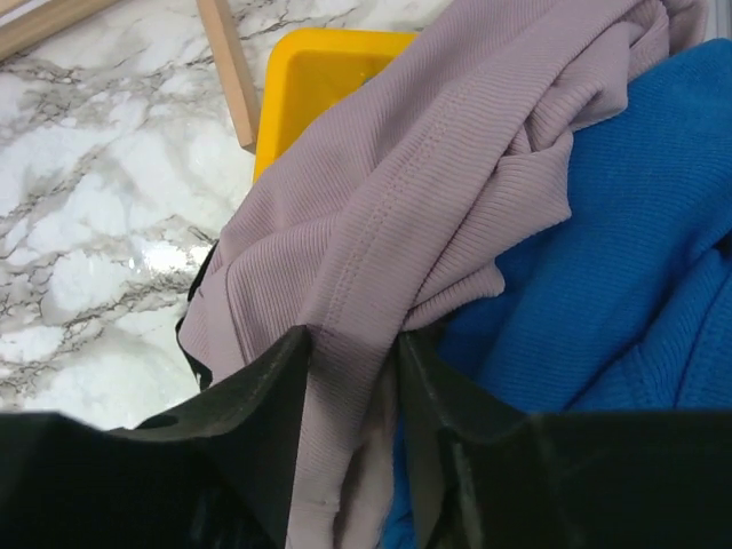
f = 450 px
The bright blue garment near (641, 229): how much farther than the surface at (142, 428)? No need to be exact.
47 millimeters
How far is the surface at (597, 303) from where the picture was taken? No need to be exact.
117 millimeters
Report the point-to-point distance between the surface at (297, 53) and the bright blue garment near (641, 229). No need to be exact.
172 millimeters
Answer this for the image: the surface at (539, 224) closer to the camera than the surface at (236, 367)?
Yes
